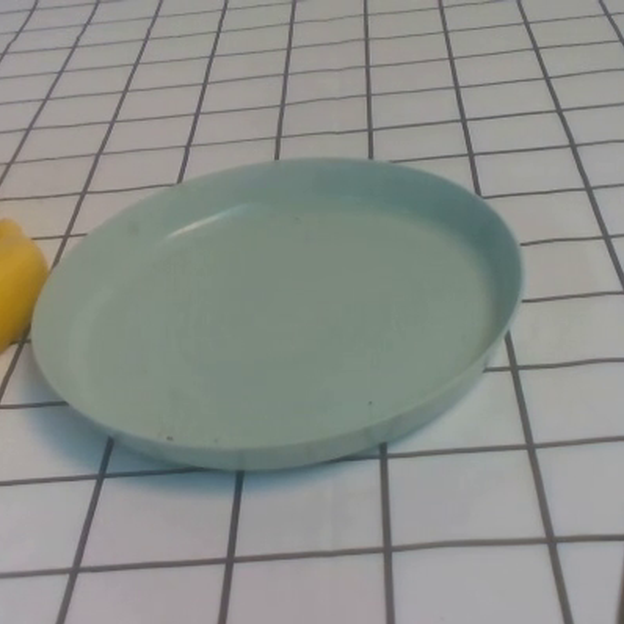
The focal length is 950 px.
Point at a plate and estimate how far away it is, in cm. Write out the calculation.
Position in the image: (281, 314)
Endpoints: (34, 352), (521, 278)
Apparent size = √((521 - 34)² + (352 - 278)²) = 493 px
Actual size ≈ 18.8 cm
Distance from the camera = focal length · actual size / apparent size = 950 · 18.8 / 493 = 36.2 cm
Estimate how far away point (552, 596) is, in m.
0.271
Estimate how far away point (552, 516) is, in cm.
29.3
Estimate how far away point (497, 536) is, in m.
0.290
